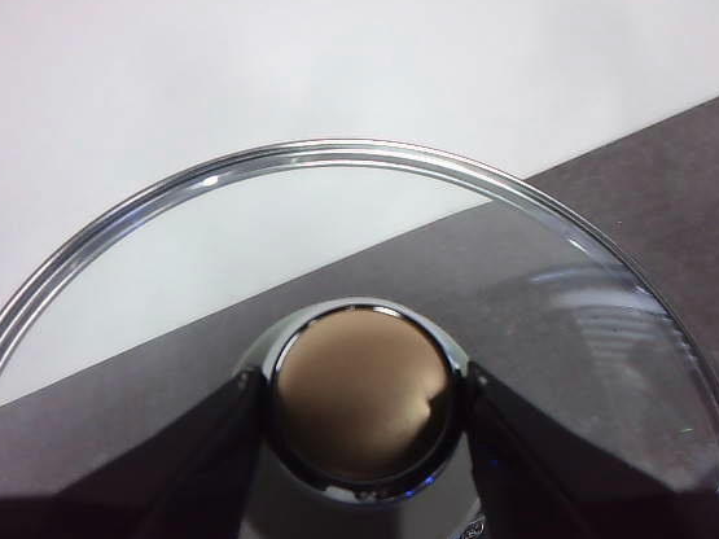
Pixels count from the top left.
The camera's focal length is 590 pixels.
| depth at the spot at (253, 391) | 12 cm |
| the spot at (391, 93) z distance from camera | 70 cm |
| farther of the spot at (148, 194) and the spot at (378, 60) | the spot at (378, 60) |
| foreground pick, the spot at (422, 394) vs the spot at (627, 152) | the spot at (422, 394) |
